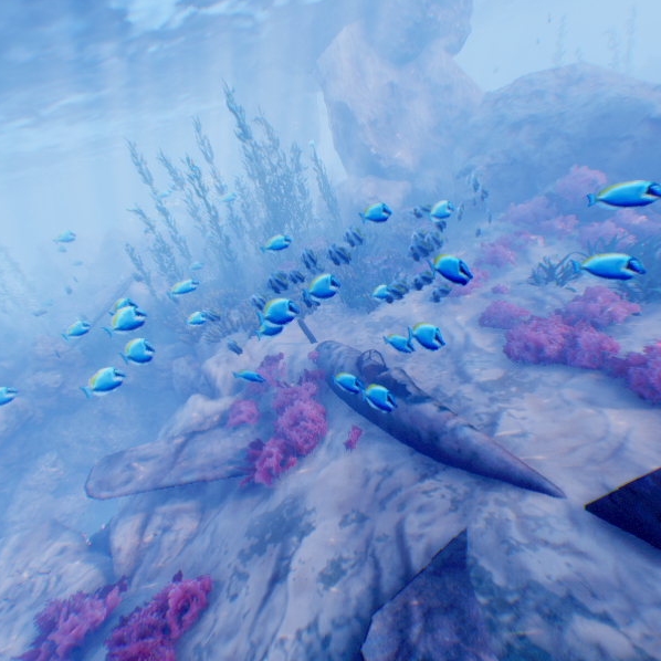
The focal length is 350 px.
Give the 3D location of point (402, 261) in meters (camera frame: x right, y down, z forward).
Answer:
(3.04, -2.92, 14.90)

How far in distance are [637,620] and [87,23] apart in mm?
22398

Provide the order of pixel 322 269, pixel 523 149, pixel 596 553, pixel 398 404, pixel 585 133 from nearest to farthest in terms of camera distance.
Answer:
pixel 596 553 < pixel 398 404 < pixel 322 269 < pixel 585 133 < pixel 523 149

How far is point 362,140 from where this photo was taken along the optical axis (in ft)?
61.5

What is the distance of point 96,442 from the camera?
15.2m

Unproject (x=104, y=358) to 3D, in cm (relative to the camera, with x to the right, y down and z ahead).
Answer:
(-1084, 134, 1679)

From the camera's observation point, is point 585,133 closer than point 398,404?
No

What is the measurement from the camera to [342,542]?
490cm

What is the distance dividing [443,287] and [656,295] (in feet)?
17.3

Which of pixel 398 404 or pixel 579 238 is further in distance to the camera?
pixel 579 238

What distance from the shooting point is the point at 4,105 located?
63.4 feet

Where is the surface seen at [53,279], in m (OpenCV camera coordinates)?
(-29.26, -5.45, 36.78)

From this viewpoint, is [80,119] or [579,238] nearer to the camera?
[579,238]

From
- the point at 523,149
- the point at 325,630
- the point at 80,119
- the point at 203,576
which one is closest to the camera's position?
the point at 325,630

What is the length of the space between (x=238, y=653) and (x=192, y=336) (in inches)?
462

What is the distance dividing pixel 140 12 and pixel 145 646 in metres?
21.1

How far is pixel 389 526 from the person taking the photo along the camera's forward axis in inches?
188

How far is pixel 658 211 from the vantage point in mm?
11671

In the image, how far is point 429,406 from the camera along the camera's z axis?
6.31 metres

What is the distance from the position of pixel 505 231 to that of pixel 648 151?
16.3ft

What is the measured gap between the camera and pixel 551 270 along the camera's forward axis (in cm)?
1079

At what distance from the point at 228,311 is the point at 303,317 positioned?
10.3 ft

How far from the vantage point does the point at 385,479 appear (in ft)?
19.3
